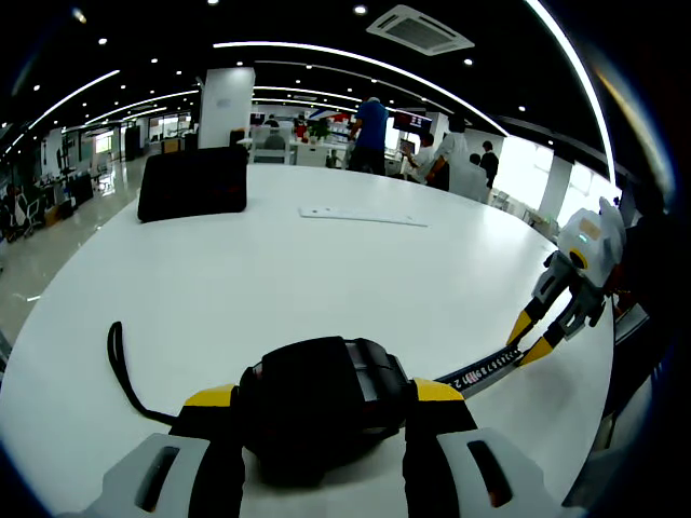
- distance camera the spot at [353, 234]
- 0.385 meters
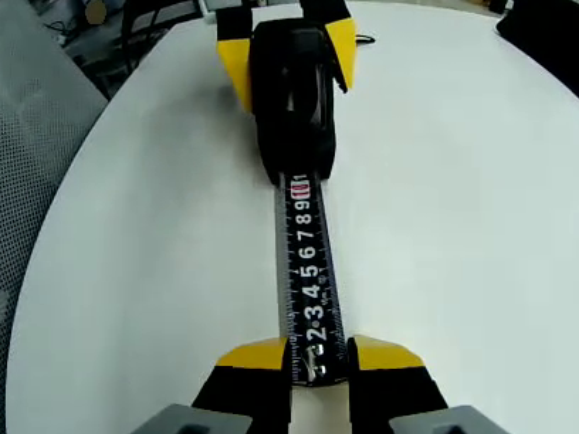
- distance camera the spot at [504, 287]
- 0.128 meters
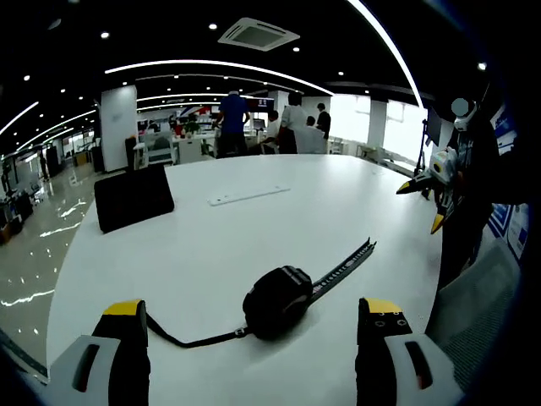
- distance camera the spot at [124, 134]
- 3.818 meters
